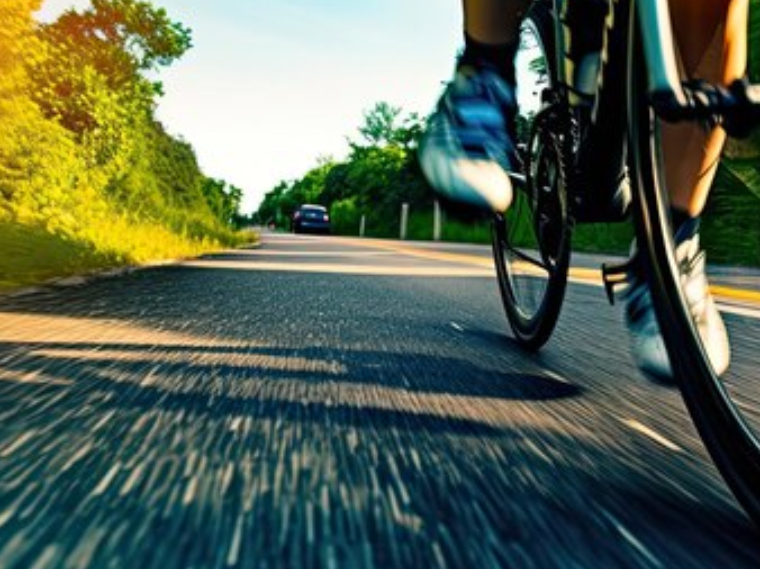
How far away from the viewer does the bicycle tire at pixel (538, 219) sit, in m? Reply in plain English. It's roughly 2.26 m from the lens.
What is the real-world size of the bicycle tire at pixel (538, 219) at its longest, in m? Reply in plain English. I'd guess 0.67 m.
